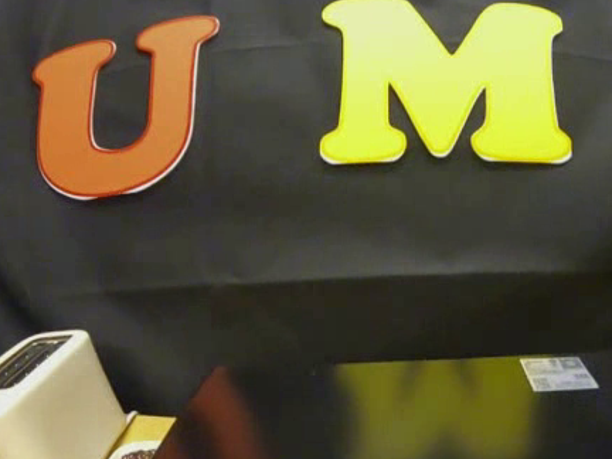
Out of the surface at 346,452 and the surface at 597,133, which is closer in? the surface at 346,452
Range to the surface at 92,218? Maybe 0.599 meters.
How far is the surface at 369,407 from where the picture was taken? That's 0.219 meters.
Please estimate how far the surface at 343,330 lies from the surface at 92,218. It's about 0.398 meters.
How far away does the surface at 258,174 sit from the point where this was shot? Close to 0.581 meters.
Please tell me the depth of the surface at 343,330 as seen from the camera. Its depth is about 0.568 meters.
